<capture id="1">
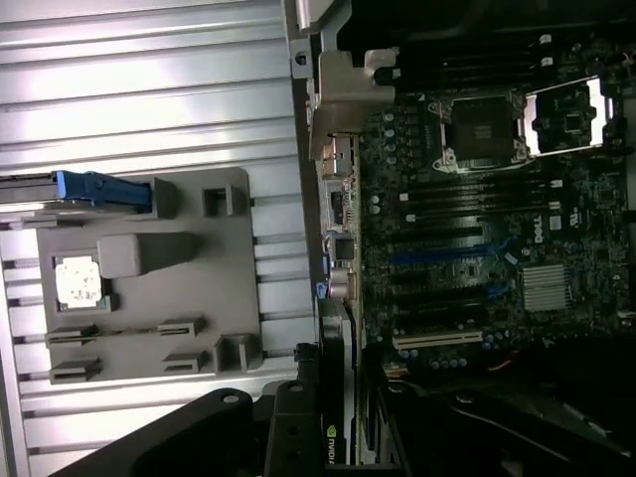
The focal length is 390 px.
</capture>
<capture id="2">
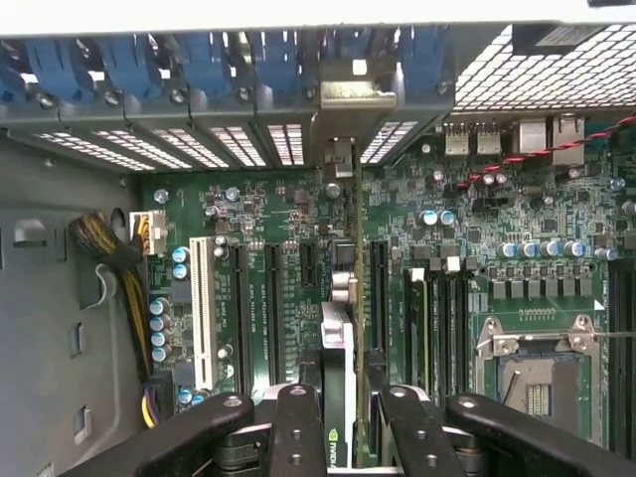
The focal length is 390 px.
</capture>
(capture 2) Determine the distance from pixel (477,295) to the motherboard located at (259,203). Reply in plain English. The vector from pixel (477,295) to the motherboard located at (259,203) has a length of 5.5 inches.
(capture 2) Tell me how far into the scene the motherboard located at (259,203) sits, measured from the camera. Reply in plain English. From where the picture was taken, the motherboard located at (259,203) is about 9.0 inches away.
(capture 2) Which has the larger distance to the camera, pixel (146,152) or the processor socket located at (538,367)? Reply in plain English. Looking at pixel (146,152) and the processor socket located at (538,367), the one further back is the processor socket located at (538,367).
